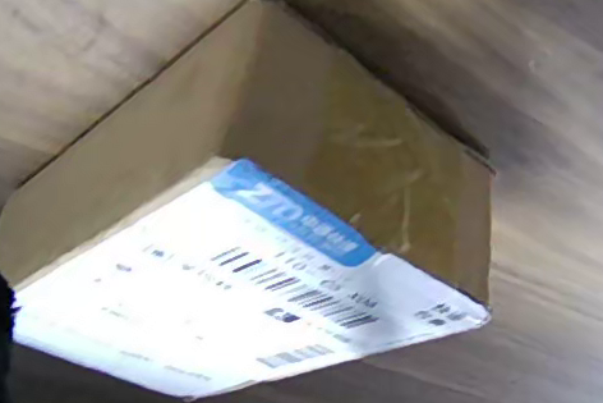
(1) The white shipping label — depth? Tell me briefly.
Solution: The camera is 6.4 inches from the white shipping label.
(2) Across, is the small cardboard box near (243, 242) bigger than 8 inches? Yes or no?
Solution: No.
(3) For the log: distance between the small cardboard box near (243, 242) and the white shipping label near (236, 293)? Tell me briefly.
Solution: That's roughly 0.9 inches.
